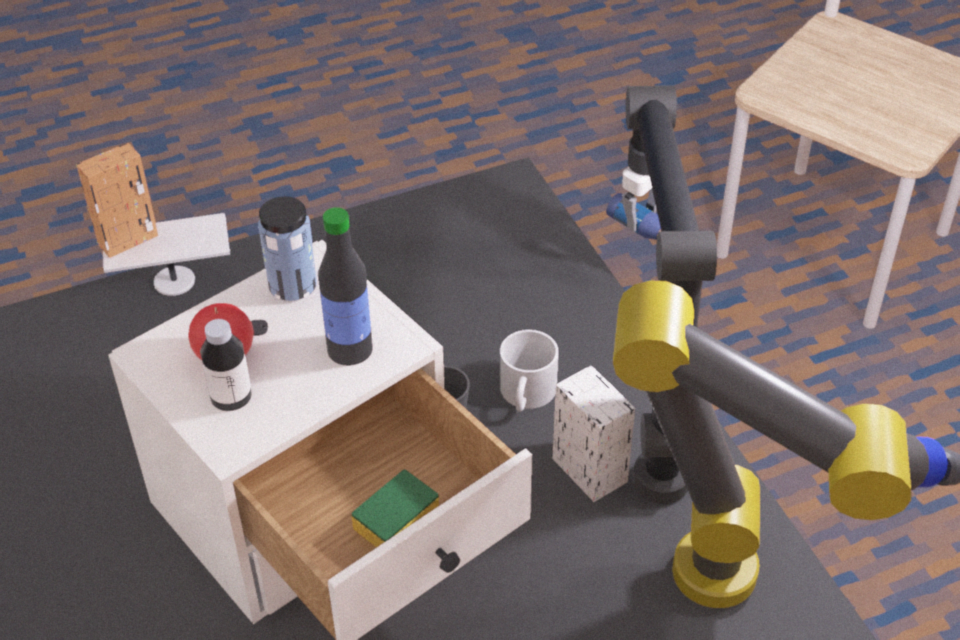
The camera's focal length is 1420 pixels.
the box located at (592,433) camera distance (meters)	2.0
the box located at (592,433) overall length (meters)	0.2
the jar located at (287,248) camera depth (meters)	1.8
